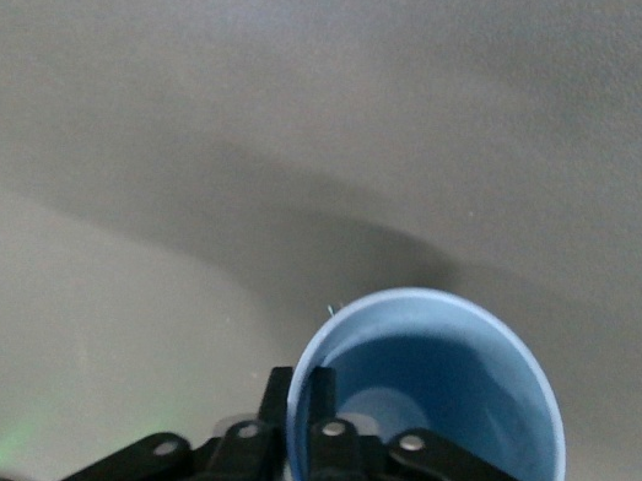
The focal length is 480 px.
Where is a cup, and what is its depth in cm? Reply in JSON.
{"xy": [421, 358], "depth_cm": 18.9}
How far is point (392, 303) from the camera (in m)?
0.162
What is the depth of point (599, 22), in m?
0.123
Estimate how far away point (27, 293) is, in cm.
27.5
